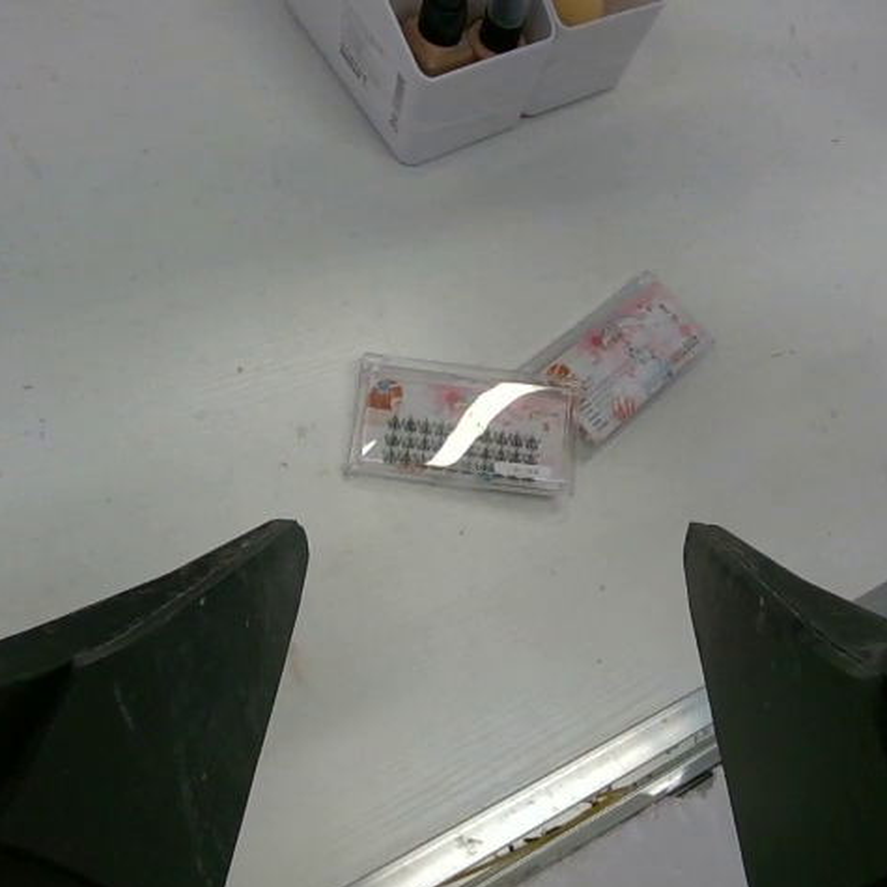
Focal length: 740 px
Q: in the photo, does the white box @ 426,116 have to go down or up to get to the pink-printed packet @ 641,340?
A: Down
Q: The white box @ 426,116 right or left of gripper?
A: Left
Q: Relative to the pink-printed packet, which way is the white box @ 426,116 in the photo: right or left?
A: Left
